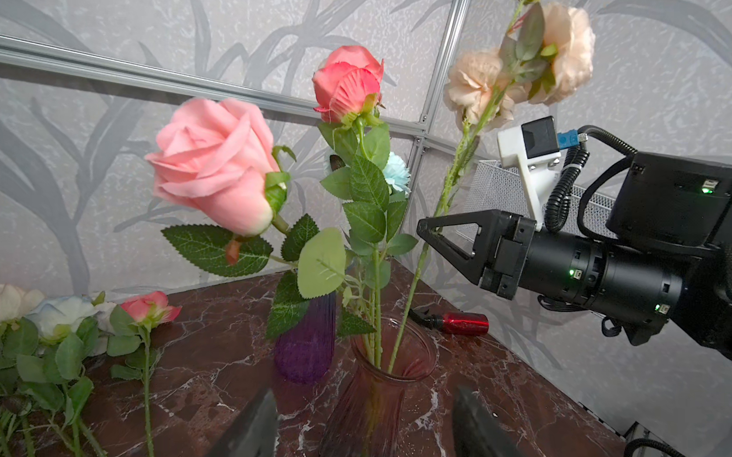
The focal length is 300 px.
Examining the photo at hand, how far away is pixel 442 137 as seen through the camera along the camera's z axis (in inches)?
35.02

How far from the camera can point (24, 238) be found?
0.467 m

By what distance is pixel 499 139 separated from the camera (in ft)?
0.897

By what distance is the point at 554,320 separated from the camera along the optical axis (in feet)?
2.317

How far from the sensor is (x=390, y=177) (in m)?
0.324

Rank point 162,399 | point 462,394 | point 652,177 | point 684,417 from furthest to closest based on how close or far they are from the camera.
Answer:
point 684,417 → point 162,399 → point 652,177 → point 462,394

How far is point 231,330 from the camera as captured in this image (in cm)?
56.5

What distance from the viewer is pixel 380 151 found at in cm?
30.2

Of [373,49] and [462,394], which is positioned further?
[373,49]

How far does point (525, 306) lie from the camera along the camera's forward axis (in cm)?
75.4

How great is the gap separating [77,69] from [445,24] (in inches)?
31.94

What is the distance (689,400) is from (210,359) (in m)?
0.874

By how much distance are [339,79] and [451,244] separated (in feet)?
0.606

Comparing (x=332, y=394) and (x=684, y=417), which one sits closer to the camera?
(x=332, y=394)

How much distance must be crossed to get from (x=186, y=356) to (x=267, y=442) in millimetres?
515

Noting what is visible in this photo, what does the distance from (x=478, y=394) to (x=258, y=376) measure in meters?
0.417

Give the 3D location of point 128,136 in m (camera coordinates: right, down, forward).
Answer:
(-0.401, -0.146, 0.499)

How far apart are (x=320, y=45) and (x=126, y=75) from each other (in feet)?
1.181

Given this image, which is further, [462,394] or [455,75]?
[455,75]

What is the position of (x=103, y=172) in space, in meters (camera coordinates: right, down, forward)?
(-0.444, -0.088, 0.497)

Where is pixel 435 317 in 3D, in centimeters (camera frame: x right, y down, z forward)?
(16.6, 19.9, 70.0)

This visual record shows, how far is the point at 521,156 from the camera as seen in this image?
262 mm

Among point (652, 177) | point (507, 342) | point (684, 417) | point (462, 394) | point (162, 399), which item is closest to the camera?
point (462, 394)
